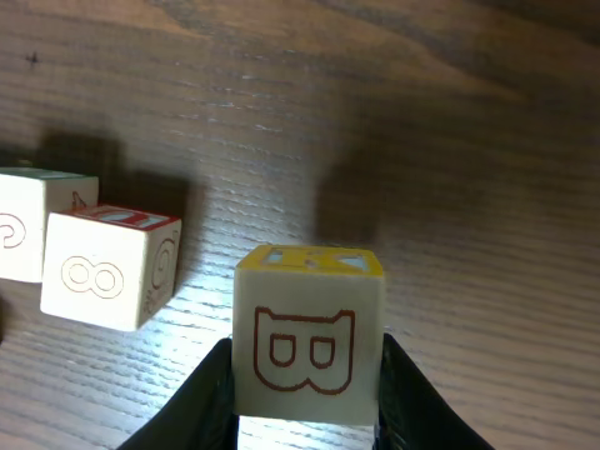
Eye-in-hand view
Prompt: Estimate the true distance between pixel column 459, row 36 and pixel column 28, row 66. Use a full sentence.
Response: distance from pixel column 459, row 36 to pixel column 28, row 66 is roughly 14 cm

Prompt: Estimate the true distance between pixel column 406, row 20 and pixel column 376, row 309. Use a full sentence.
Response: distance from pixel column 406, row 20 to pixel column 376, row 309 is roughly 9 cm

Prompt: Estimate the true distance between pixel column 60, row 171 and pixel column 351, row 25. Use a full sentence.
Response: distance from pixel column 60, row 171 to pixel column 351, row 25 is roughly 11 cm

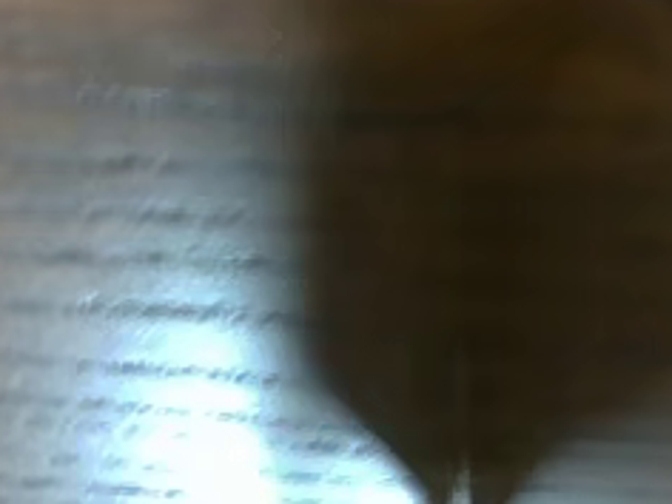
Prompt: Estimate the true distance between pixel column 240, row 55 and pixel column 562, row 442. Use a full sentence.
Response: distance from pixel column 240, row 55 to pixel column 562, row 442 is roughly 5 cm

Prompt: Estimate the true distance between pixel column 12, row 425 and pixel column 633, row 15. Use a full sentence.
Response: distance from pixel column 12, row 425 to pixel column 633, row 15 is roughly 8 cm

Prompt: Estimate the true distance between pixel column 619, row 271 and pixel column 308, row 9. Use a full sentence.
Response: distance from pixel column 619, row 271 to pixel column 308, row 9 is roughly 4 cm

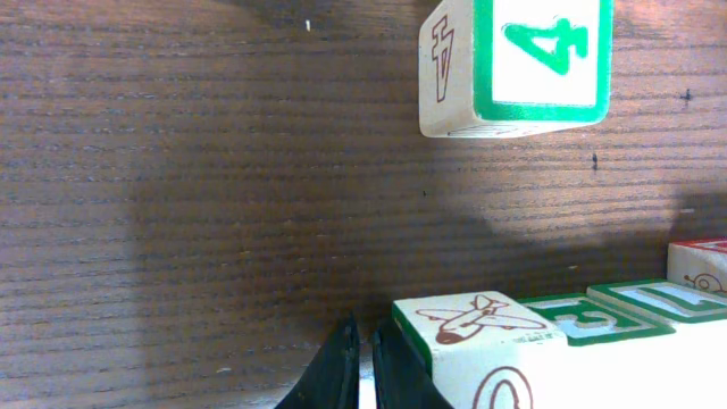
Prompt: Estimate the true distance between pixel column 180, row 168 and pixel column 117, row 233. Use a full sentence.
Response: distance from pixel column 180, row 168 to pixel column 117, row 233 is roughly 2 cm

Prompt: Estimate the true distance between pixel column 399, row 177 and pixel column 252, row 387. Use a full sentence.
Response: distance from pixel column 399, row 177 to pixel column 252, row 387 is roughly 6 cm

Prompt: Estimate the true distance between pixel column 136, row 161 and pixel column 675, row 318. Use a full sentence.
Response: distance from pixel column 136, row 161 to pixel column 675, row 318 is roughly 13 cm

